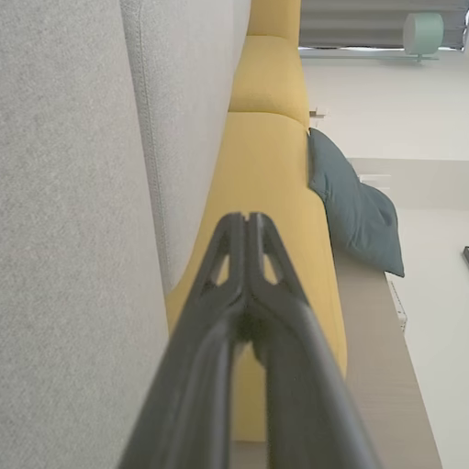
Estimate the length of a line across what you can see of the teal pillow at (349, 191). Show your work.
Real size ≈ 50.0 cm
Endpoints: (326, 135), (382, 271)
Apparent size = √((382 − 326)² + (271 − 135)²) = 147 px
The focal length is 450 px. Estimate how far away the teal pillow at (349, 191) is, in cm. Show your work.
Distance from the camera = focal length × real size / apparent size = 450 × 50.0 / 147 = 153.1 cm
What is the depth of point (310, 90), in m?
2.850
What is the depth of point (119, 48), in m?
0.383
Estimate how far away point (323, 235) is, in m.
1.175
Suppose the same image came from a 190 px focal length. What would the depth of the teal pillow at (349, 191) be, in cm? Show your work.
Distance from the camera = focal length × real size / apparent size = 190 × 50.0 / 147 = 64.6 cm
